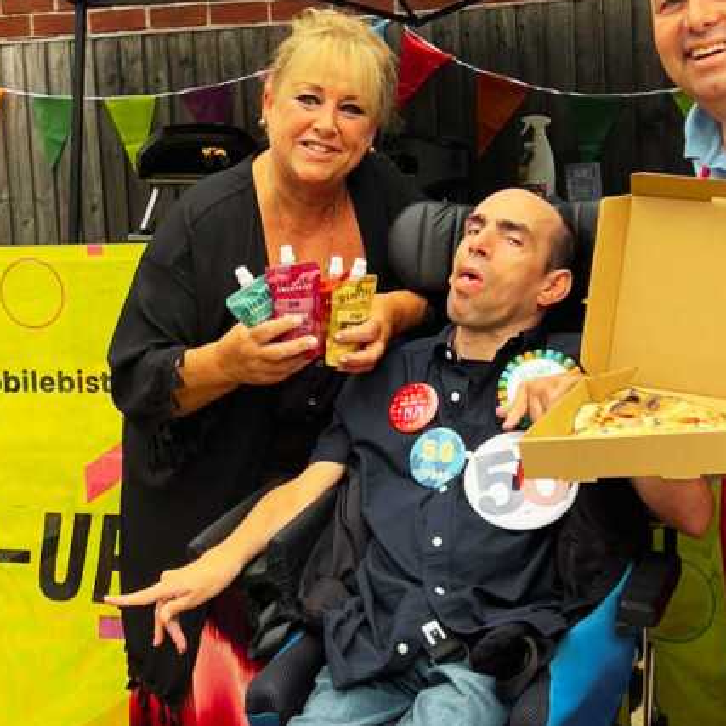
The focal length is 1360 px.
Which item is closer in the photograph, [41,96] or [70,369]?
[70,369]

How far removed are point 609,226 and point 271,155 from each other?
1005 millimetres

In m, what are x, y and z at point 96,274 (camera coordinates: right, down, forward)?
(-0.65, -0.21, 3.38)

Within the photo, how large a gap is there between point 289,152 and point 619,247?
0.88m

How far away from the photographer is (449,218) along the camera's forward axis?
271 centimetres

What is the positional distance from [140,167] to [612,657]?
4.05 m

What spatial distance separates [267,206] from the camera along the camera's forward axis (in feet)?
9.26

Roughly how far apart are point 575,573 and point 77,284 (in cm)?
163

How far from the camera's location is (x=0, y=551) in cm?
355

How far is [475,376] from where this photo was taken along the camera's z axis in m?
2.57

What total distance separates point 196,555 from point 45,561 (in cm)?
107

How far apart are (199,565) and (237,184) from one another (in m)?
0.82

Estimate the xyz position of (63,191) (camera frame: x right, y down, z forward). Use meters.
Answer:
(-1.60, -0.91, 7.43)

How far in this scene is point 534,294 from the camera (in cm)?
256

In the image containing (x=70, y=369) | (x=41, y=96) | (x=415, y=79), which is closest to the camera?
(x=70, y=369)

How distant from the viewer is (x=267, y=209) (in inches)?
111

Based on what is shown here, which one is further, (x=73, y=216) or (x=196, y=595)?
(x=73, y=216)

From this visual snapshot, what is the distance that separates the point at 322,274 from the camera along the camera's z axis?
9.01 ft

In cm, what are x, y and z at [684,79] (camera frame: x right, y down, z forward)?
(47, -42, 200)

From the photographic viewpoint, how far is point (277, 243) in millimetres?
2791

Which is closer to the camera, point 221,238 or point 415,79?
point 221,238

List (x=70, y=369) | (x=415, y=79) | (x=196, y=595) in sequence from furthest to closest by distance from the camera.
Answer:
(x=415, y=79), (x=70, y=369), (x=196, y=595)

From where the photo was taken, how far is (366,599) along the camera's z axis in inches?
95.7
